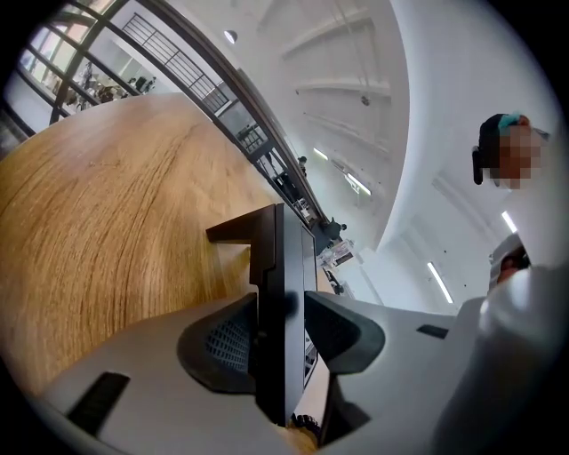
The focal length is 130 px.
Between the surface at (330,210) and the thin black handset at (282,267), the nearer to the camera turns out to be the thin black handset at (282,267).
